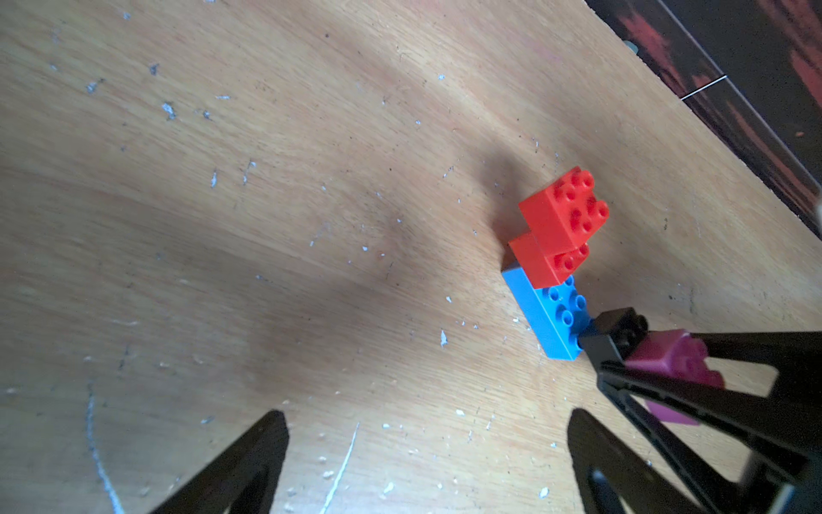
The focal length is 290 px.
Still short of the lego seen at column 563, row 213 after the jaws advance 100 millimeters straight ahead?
No
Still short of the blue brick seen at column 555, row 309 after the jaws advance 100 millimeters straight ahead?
No
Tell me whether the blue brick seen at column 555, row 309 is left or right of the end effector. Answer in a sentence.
Relative to my fingers, the blue brick seen at column 555, row 309 is on my right.
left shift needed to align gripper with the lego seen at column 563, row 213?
No
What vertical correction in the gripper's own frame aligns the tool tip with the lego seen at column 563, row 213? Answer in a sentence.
The up/down offset of the lego seen at column 563, row 213 from the tool axis, in the end effector's frame, is 42 millimeters up.
